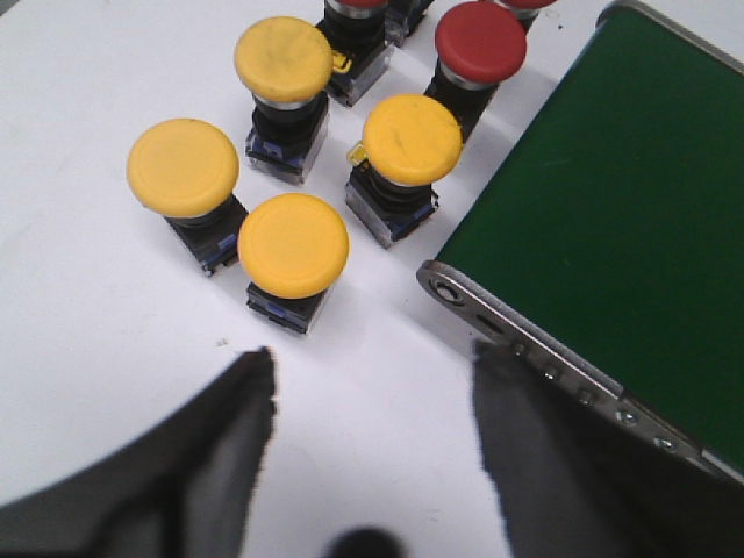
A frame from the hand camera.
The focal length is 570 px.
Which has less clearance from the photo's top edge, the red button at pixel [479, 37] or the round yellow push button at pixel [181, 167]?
the red button
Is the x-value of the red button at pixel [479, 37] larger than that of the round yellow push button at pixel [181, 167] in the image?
yes
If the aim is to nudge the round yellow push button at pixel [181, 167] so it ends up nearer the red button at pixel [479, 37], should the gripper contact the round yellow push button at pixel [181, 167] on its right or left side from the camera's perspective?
left
